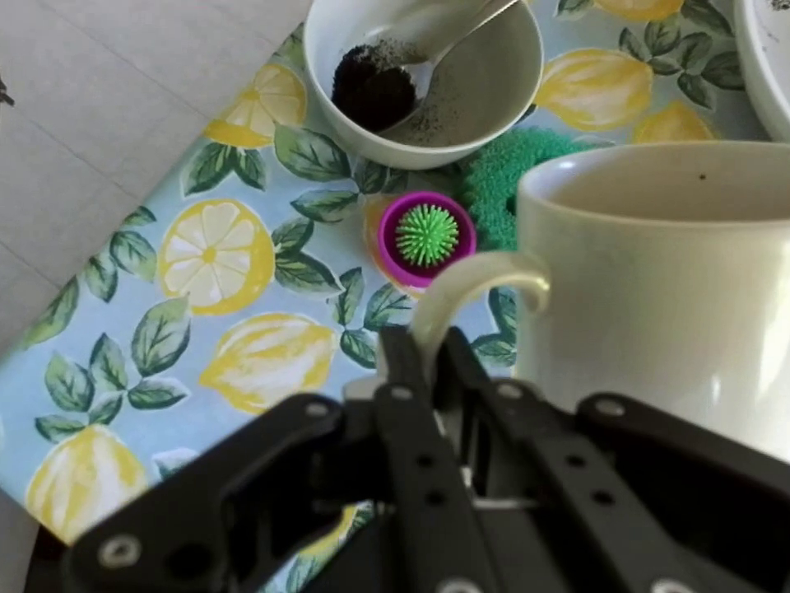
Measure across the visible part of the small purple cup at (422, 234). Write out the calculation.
True size ≈ 6.3 cm
Endpoints: (380, 265), (462, 206)
Size in the image = √((462 - 380)² + (265 - 206)²) = 101 px
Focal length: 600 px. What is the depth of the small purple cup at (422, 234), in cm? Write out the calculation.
Depth = focal length × true size / size in the image = 600 × 6.3 / 101 = 37.4 cm
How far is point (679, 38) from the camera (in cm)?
45.5
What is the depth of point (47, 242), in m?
1.186
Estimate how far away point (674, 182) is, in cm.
16.9
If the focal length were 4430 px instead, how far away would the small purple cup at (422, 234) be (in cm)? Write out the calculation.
Depth = focal length × true size / size in the image = 4430 × 6.3 / 101 = 276.3 cm
